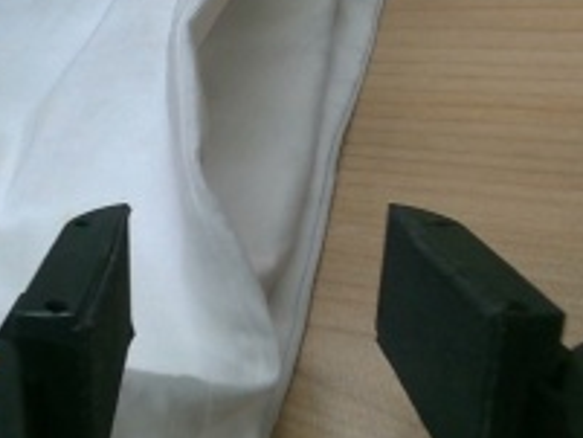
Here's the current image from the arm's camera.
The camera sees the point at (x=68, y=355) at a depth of 7.0 cm.
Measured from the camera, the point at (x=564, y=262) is 15.1 cm away.
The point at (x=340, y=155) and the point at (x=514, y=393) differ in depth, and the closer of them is the point at (x=514, y=393).
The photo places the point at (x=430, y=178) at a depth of 17.1 cm.
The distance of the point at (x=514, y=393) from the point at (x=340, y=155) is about 11.6 cm.
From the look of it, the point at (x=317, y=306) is 15.8 cm from the camera.
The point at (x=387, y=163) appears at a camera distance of 17.7 cm.
